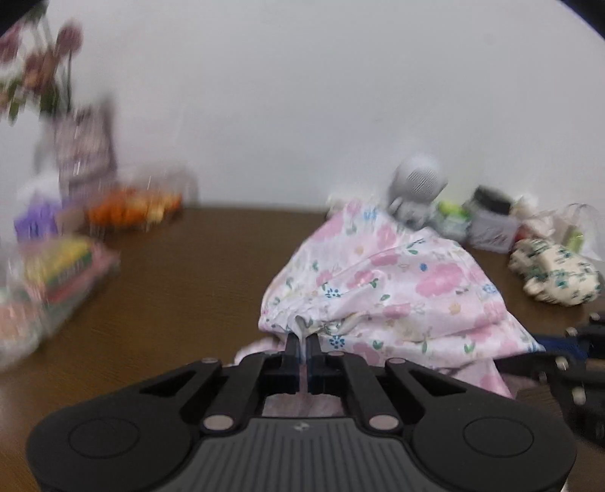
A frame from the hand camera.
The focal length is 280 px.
**Question:** Give me the depth of the spot at 119,342.
**Answer:** Approximately 224 mm.

**Question:** Give me the depth of the spot at 245,399.
**Answer:** Approximately 70 mm.

**Question:** Give me the depth of the spot at 237,200.
**Answer:** Approximately 526 mm.

